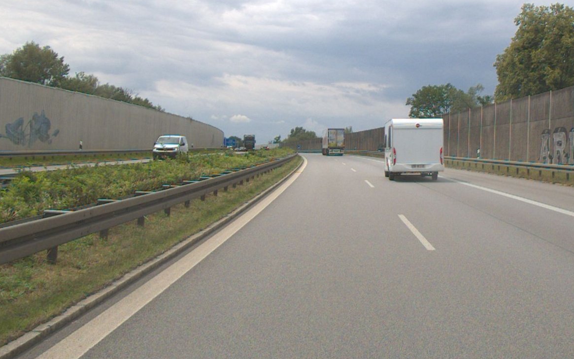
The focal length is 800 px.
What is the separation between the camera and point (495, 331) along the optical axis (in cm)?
650

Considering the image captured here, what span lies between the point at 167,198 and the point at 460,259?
515 centimetres

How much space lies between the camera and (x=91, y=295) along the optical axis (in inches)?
315

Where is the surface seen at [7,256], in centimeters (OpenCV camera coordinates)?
(-234, 61, 700)

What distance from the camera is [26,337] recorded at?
6.39 m

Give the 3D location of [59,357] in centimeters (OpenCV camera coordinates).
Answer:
(-164, 123, 604)

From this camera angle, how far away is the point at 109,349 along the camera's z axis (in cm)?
618

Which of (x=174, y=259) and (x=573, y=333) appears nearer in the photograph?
(x=573, y=333)

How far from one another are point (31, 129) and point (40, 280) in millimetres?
43285

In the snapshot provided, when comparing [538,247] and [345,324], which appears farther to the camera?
[538,247]

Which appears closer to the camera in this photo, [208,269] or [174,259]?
[208,269]

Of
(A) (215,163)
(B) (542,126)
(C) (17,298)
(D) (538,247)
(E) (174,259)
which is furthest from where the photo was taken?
(B) (542,126)

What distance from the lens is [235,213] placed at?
1778 centimetres

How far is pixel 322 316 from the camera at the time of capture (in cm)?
721

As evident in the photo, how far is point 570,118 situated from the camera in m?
37.1

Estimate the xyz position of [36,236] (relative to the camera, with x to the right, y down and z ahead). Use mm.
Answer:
(-2337, 506, 7769)

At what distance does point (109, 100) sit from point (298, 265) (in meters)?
57.0

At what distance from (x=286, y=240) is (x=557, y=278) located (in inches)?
204

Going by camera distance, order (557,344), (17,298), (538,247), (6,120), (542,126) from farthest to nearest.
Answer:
(6,120) > (542,126) > (538,247) > (17,298) > (557,344)

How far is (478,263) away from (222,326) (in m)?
4.49

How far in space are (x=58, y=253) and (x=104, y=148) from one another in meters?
56.4

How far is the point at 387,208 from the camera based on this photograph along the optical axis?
19532 millimetres

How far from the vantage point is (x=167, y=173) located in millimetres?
17374
